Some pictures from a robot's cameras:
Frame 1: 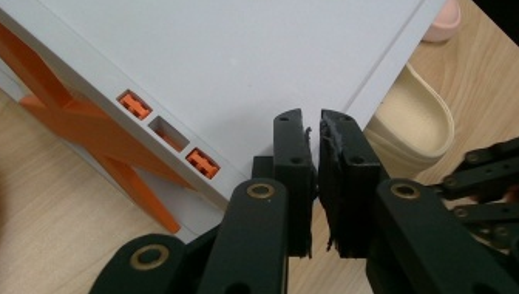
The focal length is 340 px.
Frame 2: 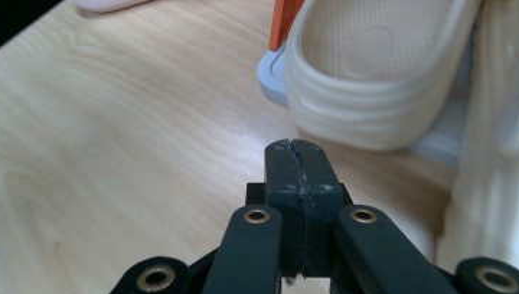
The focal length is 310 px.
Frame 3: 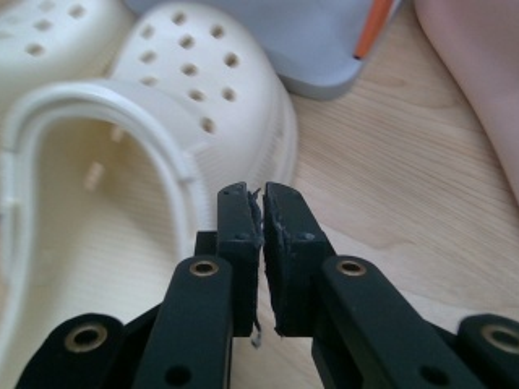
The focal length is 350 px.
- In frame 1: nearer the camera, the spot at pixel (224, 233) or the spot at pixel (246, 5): The spot at pixel (224, 233)
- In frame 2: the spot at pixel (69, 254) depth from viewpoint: 196 millimeters
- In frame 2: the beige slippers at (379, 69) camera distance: 151 millimeters
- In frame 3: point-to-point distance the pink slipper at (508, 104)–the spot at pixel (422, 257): 90 millimeters
